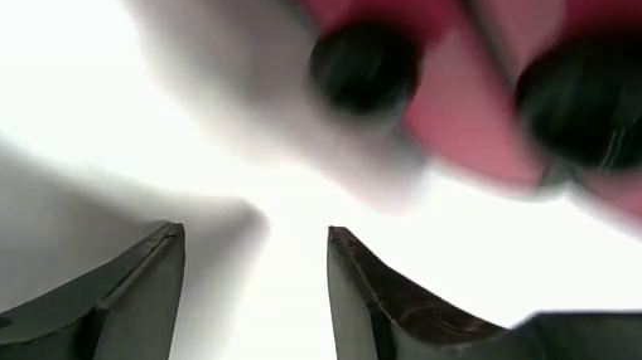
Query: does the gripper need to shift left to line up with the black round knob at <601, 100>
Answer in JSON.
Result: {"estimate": false}
